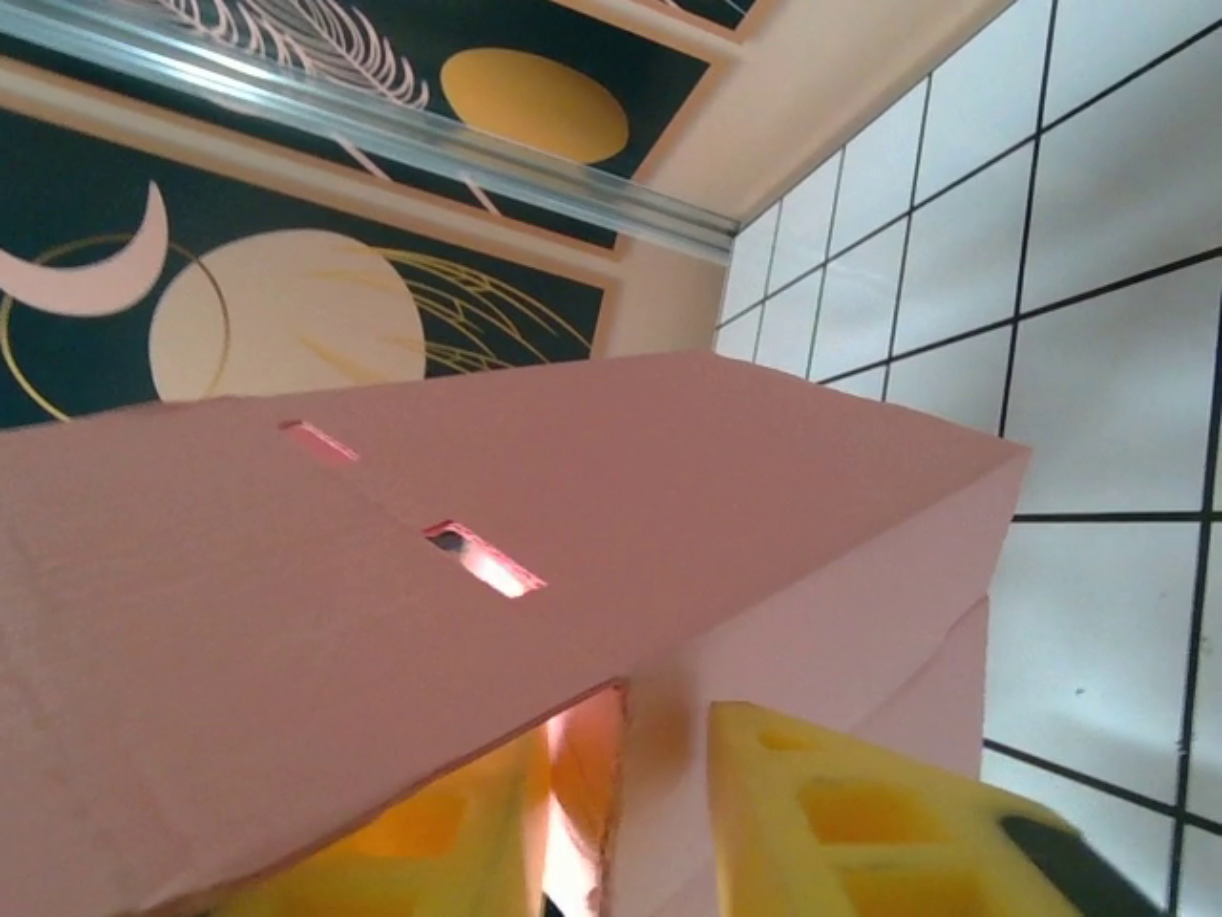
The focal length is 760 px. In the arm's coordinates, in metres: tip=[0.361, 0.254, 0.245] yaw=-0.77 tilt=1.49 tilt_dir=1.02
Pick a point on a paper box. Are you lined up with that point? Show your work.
Paper box: pixel (249, 654)
Going straight down, the gripper lands at: (627, 745)
Error right in the picture ≈ 0.010 m (as if seen from straight overhead; perspective puts the point's pixel left of the landing spot)
Error up in the picture ≈ -0.004 m
Picture right, in the arm's axes = (cos(yaw), sin(yaw)) = (cos(-0.77), sin(-0.77)) = (0.718, -0.696)
Picture up, in the arm's axes = (-sin(yaw), cos(yaw)) = (0.696, 0.718)
Move = error right × picture right + error up × picture up = 0.010 × (0.718, -0.696) + (-0.004) × (0.696, 0.718) = (0.004, -0.010) m
Goal = tip + move = (0.361, 0.254) + (0.004, -0.010) = (0.365, 0.244) m
Length of the move = √(0.004² + (-0.010)²) = 0.011 m
Lined up (within 0.02 m)? 0.011 < 0.02, so yes
